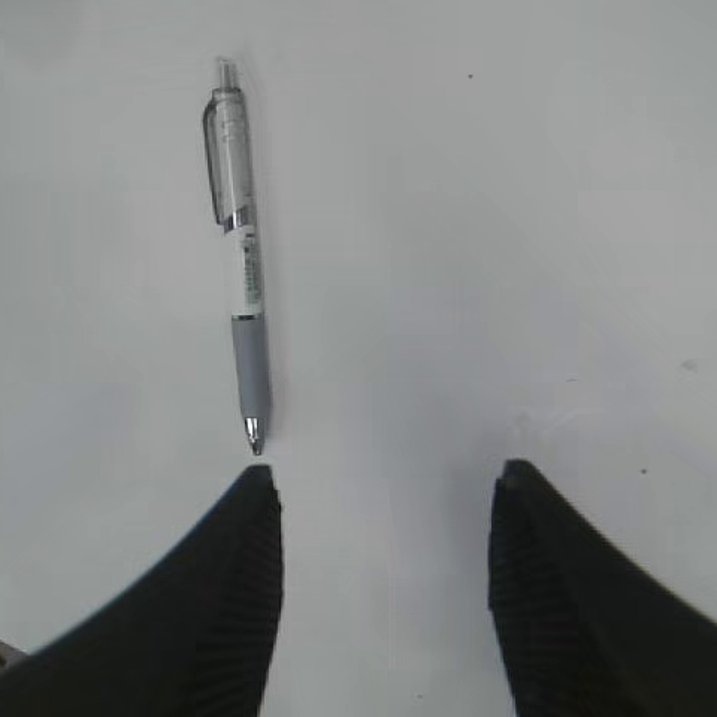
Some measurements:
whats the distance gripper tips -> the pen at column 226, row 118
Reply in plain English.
The gap from the gripper tips to the pen at column 226, row 118 is around 7.4 in.
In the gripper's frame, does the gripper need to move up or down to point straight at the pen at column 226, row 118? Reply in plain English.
To aim directly at the pen at column 226, row 118, the end effector must shift, in its own frame, up.
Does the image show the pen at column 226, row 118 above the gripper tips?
Yes.
